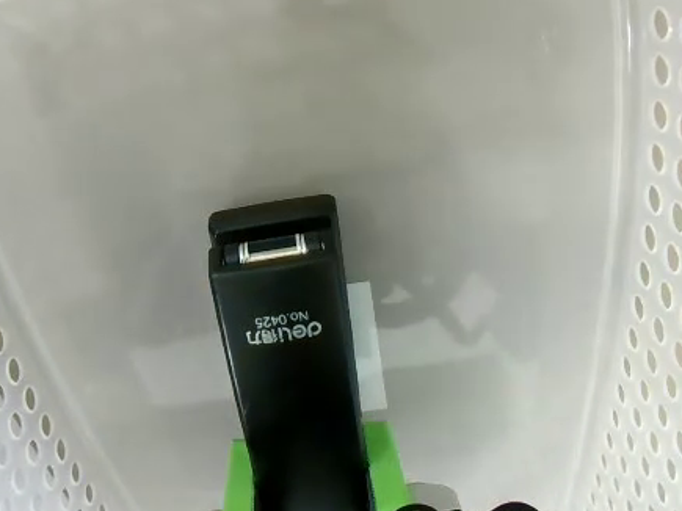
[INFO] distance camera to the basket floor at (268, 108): 0.14m
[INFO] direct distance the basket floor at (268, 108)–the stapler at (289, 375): 0.06m
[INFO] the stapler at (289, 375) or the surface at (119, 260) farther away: the surface at (119, 260)
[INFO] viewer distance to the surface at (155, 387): 0.17m
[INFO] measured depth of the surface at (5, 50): 0.12m
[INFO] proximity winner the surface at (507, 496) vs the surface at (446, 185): the surface at (446, 185)
